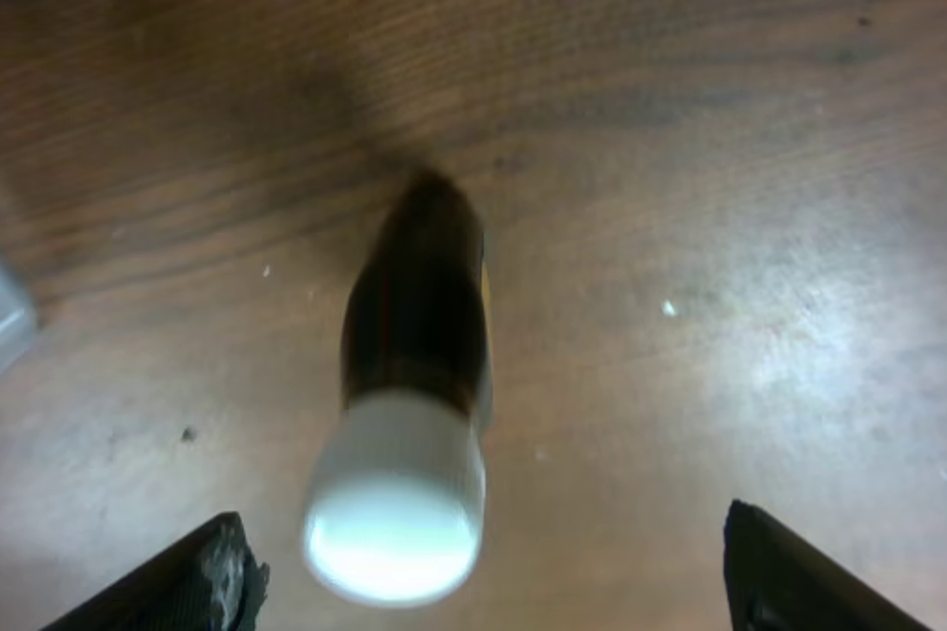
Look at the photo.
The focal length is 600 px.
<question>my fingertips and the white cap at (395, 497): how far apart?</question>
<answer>1.3 centimetres.</answer>
